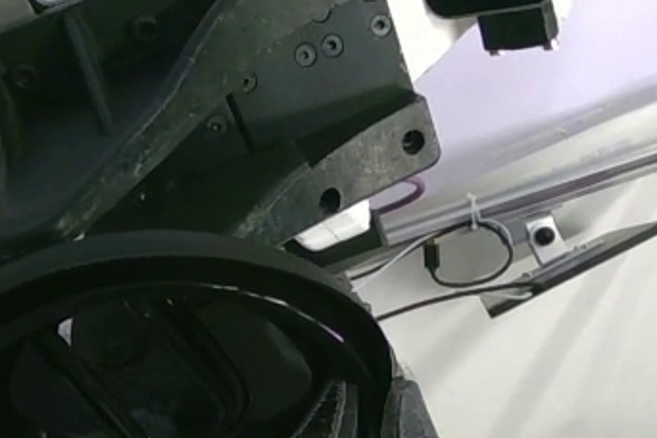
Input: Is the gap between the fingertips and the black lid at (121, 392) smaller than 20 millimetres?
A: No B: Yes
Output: A
